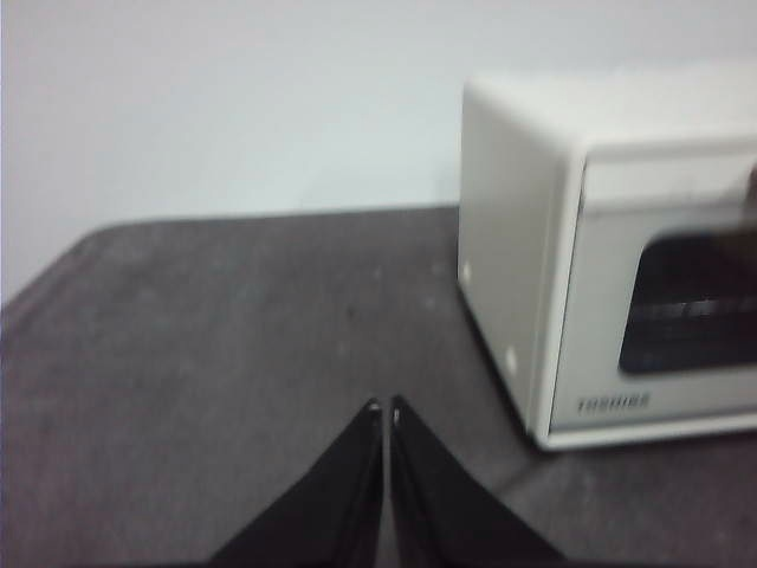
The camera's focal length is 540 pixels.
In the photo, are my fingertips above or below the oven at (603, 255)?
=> below
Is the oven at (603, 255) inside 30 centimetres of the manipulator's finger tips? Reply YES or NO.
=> YES
